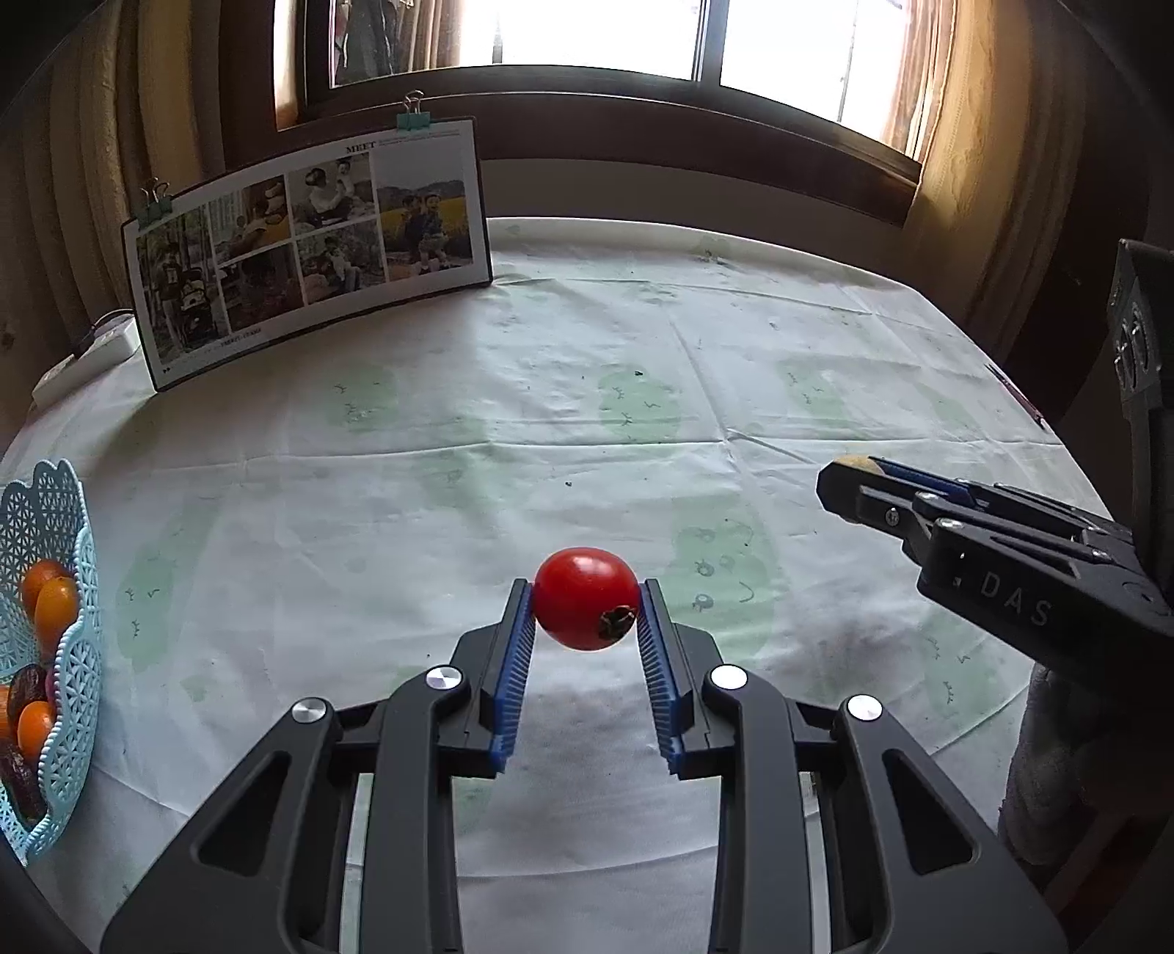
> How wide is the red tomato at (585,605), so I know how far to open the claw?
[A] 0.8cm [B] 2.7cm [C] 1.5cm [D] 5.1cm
B
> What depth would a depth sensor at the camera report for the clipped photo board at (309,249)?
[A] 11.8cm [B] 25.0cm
B
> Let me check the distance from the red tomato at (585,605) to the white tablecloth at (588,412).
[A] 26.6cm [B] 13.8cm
B
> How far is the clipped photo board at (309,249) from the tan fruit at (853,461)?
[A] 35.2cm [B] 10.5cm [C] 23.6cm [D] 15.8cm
A
